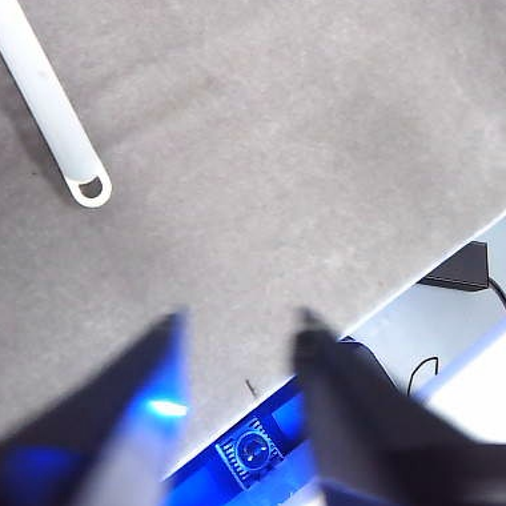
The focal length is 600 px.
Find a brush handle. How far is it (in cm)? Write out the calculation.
Pixel: (16, 53)
Opposite edges: (0, 53), (35, 35)
Size in pixels = sqrt((35 - 0)^2 + (53 - 35)^2) = 39 px
Actual size: about 1.9 cm
Distance = focal length * actual size / size in pixels = 600 * 1.9 / 39 = 29.2 cm
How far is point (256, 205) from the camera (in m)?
0.323
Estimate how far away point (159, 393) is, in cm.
10.1
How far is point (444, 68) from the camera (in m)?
0.385
